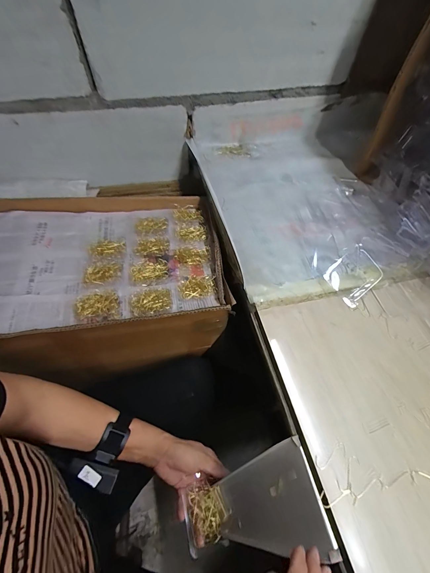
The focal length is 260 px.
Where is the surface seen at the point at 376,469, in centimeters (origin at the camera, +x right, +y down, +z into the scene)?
(19.3, 21.9, 31.6)

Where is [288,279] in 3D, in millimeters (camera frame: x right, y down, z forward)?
(132, -12, 473)

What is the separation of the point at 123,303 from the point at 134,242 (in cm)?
14.5

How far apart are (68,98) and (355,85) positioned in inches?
26.22

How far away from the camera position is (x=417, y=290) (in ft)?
1.553

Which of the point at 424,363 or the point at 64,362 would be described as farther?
the point at 64,362

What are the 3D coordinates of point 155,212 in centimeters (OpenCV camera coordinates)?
(-13.8, -17.1, 61.1)

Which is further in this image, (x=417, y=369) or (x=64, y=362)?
(x=64, y=362)

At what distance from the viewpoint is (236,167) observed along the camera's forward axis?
0.645 metres

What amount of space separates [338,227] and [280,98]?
374 millimetres

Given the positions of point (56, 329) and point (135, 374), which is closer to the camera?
point (56, 329)

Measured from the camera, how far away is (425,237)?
0.466 metres

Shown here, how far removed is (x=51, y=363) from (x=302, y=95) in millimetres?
817

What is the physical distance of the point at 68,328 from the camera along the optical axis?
15.96 inches

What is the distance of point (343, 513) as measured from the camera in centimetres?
29.0

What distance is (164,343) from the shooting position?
0.501 metres

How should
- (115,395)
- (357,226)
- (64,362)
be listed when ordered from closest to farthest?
(64,362)
(357,226)
(115,395)

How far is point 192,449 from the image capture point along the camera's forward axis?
1.344ft

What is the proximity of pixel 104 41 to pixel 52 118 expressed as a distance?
20.2 centimetres

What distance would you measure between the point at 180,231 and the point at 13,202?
0.357 m

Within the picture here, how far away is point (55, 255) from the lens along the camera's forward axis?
51.2cm

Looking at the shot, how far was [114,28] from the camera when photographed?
446 millimetres

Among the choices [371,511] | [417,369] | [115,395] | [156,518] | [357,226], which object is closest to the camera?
[371,511]
